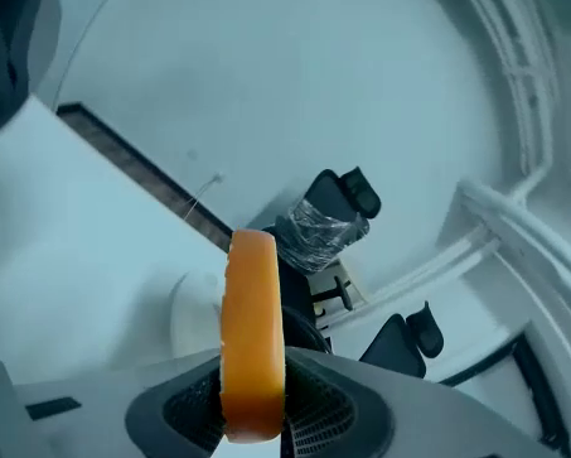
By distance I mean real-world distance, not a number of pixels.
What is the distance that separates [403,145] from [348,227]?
2.726 ft

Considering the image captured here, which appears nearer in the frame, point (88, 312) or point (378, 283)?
point (88, 312)

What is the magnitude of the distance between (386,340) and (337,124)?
1341 millimetres

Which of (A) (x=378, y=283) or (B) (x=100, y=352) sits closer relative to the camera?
(B) (x=100, y=352)

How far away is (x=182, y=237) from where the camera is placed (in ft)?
0.799

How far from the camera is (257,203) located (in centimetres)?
151.7

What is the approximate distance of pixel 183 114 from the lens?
1.155 m

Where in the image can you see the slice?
(252, 324)

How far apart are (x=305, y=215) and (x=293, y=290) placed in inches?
17.51

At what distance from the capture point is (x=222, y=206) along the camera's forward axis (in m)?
1.504

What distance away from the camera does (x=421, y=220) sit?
1.670 metres

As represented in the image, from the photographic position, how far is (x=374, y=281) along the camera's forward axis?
199.1 centimetres

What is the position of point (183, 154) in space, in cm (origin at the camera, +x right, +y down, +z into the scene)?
(-74.6, -58.2, 128.7)

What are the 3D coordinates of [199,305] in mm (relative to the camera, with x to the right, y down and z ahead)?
(-98, 87, 192)

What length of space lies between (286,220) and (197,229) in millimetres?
742

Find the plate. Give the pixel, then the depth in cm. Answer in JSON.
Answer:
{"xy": [188, 312], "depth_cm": 17.6}

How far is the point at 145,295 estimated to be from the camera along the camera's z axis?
5.88 inches

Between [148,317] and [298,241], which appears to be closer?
[148,317]

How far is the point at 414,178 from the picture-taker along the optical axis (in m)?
1.484
